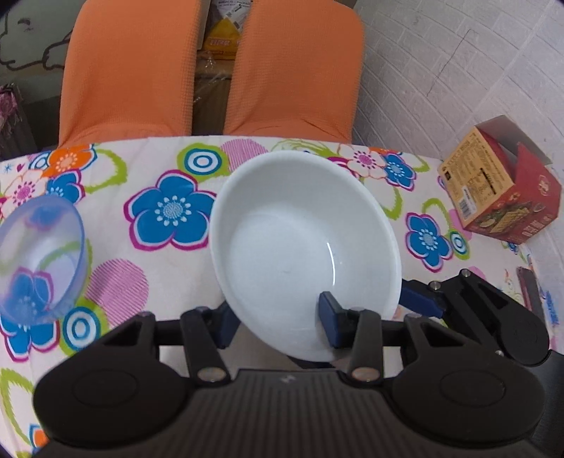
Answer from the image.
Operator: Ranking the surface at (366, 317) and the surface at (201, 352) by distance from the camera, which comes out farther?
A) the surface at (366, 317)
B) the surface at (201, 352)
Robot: A)
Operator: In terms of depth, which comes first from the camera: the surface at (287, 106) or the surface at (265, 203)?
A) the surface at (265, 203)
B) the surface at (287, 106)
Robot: A)
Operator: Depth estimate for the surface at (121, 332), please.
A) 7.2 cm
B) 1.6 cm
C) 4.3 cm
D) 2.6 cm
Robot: A)
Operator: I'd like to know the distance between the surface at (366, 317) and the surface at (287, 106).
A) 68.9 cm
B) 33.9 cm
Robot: A)
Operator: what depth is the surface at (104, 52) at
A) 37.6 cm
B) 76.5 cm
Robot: A)
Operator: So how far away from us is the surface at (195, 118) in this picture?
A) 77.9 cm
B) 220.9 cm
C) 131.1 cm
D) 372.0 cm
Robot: A)
